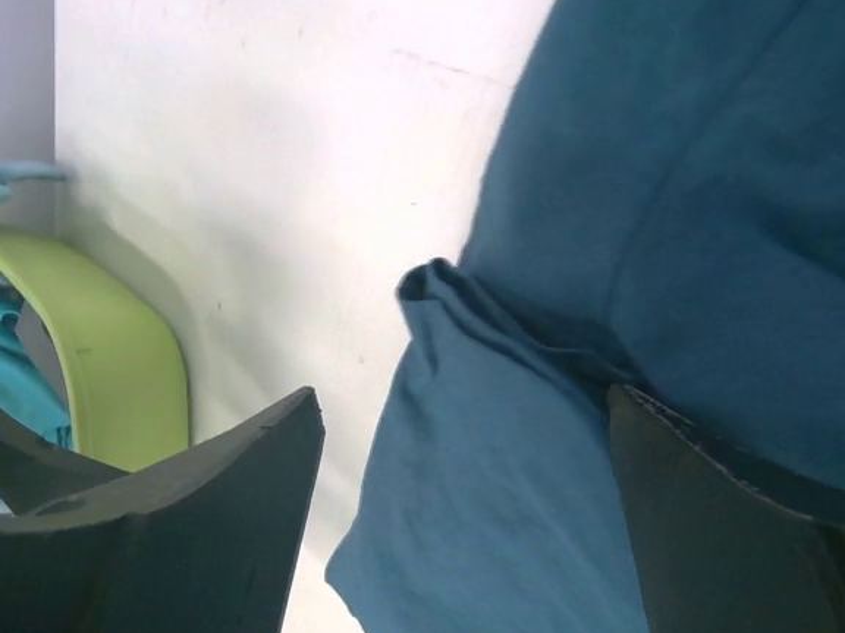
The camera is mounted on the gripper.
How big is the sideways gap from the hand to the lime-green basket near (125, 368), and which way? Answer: left: 0.215 metres
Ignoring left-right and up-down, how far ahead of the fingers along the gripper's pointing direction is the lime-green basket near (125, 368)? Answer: about 0.127 metres
